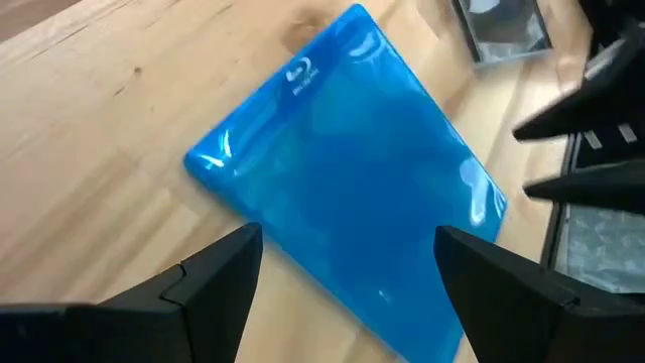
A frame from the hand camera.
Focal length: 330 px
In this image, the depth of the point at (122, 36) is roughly 12.9 centimeters.
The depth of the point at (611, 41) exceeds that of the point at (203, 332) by 35.5 centimeters.
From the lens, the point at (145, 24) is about 13.5 centimeters away.
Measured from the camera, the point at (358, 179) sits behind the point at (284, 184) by 2.3 centimeters.
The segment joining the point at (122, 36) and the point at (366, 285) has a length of 15.6 centimeters.
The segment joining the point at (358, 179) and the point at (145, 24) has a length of 12.0 centimeters.
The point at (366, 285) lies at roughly 16.8 centimeters from the camera.
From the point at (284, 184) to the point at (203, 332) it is 9.3 centimeters.
